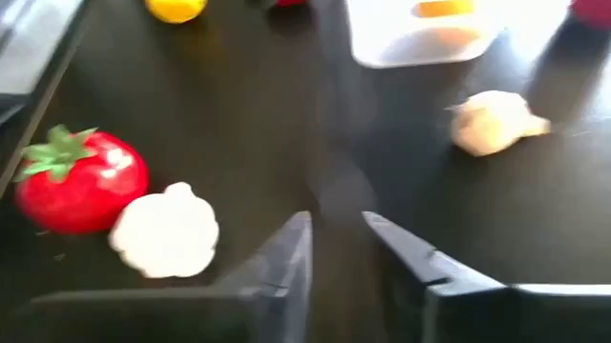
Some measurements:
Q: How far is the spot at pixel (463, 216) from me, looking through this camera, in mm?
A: roughly 216 mm
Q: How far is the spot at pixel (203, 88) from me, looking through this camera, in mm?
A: roughly 299 mm
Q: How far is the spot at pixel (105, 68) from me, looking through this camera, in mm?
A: roughly 329 mm
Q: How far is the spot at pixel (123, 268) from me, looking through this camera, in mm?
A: roughly 218 mm
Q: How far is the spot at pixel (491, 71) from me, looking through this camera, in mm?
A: roughly 278 mm
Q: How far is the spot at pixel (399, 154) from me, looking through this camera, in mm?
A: roughly 244 mm
